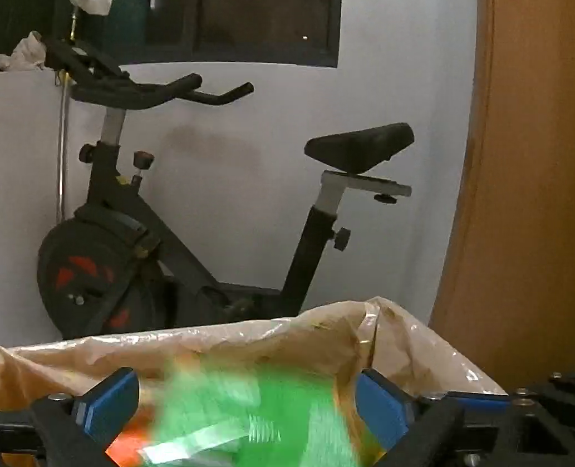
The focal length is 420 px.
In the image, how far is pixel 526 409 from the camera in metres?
0.083

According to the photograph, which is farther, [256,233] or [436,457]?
[256,233]

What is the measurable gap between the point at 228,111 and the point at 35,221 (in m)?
0.692

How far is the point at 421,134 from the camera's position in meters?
1.101

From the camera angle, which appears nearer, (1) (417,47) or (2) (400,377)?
(2) (400,377)

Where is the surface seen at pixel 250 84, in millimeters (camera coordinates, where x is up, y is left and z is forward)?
(427, 98, 1145)

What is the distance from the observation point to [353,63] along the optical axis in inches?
43.43

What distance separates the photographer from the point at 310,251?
0.886m

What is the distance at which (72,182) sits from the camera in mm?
1244

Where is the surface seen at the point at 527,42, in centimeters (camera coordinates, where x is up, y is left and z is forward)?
(27.6, -34.3, 47.9)

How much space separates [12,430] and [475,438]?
0.106 meters

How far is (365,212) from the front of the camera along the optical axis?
1.177 m

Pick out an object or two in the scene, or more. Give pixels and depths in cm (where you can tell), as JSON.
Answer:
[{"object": "orange packet", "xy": [128, 448]}, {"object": "exercise bike", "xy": [165, 245], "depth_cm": 105.3}]

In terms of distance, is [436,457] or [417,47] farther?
[417,47]

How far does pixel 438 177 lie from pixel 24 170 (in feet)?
3.932

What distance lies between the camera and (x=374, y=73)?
1.095 metres

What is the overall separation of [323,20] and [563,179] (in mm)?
901

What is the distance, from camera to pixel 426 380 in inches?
11.22
